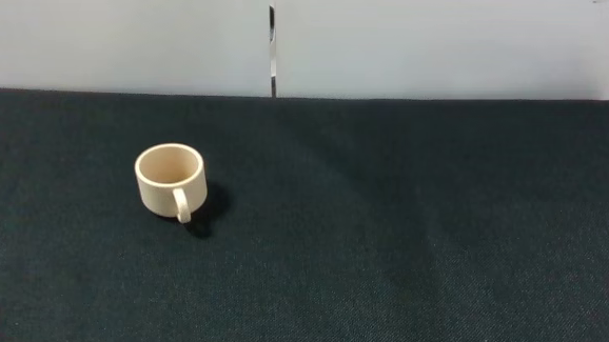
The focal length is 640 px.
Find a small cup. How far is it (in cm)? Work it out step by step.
Pixel: (170, 168)
Edge pixels: (139, 187), (205, 179)
Size in pixels = √((205 - 139)² + (187 - 179)²) = 66 px
Real size ≈ 5.3 cm
Distance from the camera = focal length × real size / size in pixels = 640 × 5.3 / 66 = 51.4 cm
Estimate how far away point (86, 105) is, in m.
0.632
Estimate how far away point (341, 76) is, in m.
0.669
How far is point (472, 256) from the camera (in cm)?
52.1
